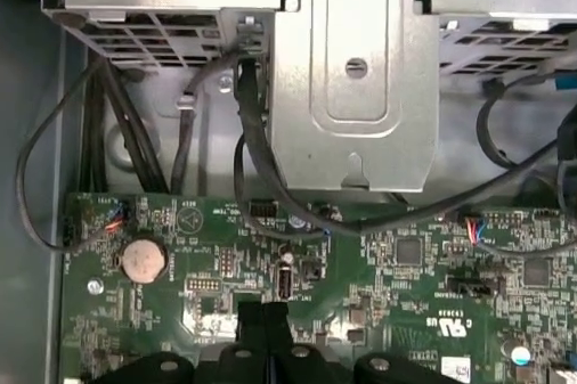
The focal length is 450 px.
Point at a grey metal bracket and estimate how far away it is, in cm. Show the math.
Location: (356, 55)
Opposite edges: (274, 46), (437, 51)
Apparent size = sqrt((437 - 274)^2 + (51 - 46)^2) = 163 px
Real size: about 4.8 cm
Depth = focal length * real size / apparent size = 450 * 4.8 / 163 = 13.3 cm
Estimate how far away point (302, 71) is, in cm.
13.3
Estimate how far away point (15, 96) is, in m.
0.174
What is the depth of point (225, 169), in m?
0.228
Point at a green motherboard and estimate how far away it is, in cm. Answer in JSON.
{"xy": [412, 292], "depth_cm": 20.8}
